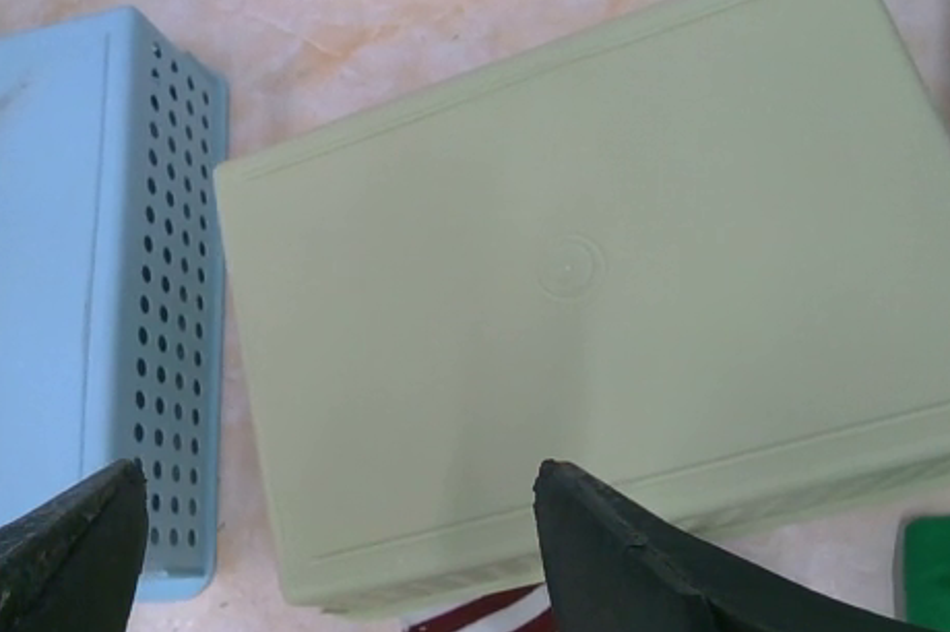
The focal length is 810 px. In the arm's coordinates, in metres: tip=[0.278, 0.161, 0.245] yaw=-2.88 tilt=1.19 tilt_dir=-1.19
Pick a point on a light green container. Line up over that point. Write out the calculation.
Light green container: at (680, 250)
Where the gripper would land: (473, 542)
Offset right in the picture: about 0.079 m
Offset up in the picture: about 0.098 m
Picture right, in the arm's axes = (cos(yaw), sin(yaw)) = (cos(-2.88), sin(-2.88)) = (-0.966, -0.259)
Picture up, in the arm's axes = (-sin(yaw), cos(yaw)) = (0.259, -0.966)
Move = offset right * picture right + offset up * picture up = 0.079 * (-0.966, -0.259) + 0.098 * (0.259, -0.966) = (-0.051, -0.115) m
New position = tip + move = (0.278, 0.161) + (-0.051, -0.115) = (0.227, 0.046) m
Distance to move = sqrt((-0.051)^2 + (-0.115)^2) = 0.126 m
Lined up before moving (within 0.02 m)? 0.126 >= 0.02, so no
